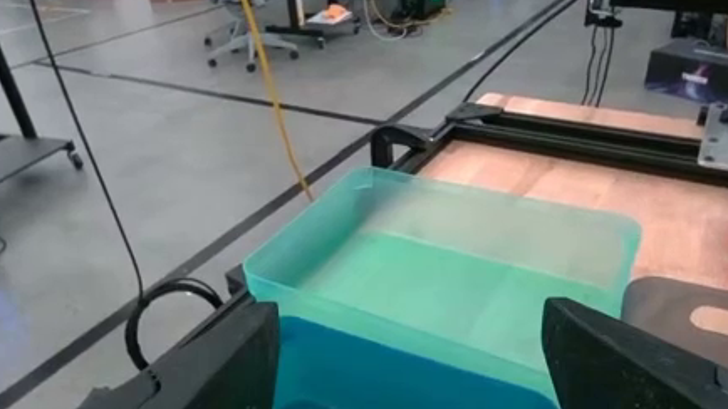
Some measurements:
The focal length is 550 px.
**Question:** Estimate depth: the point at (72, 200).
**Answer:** ~2523 mm

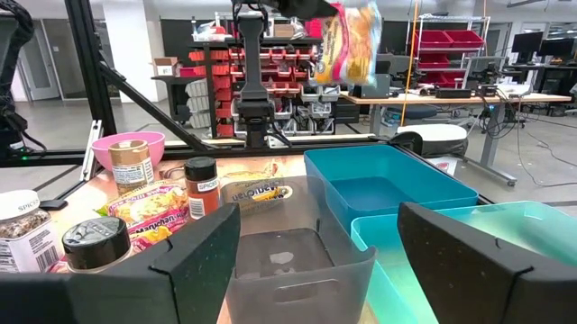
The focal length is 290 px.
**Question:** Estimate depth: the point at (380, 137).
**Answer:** ~830 mm

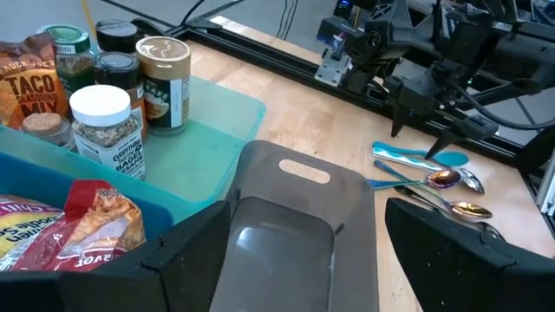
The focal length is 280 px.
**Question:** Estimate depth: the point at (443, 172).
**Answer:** ~451 mm

